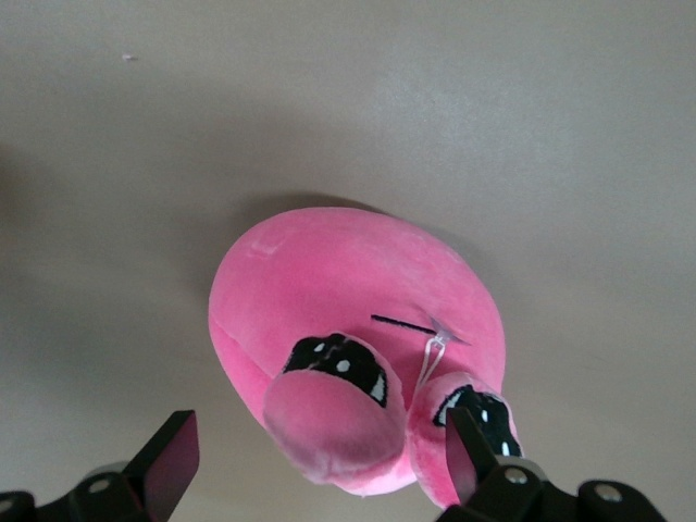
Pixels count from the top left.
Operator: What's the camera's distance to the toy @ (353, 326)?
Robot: Roughly 7.0 inches.
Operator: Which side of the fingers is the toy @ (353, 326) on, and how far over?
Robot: Right: 0.5 inches.
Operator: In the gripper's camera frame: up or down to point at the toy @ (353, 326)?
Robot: Up.
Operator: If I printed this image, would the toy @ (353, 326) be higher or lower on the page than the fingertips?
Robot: Higher.
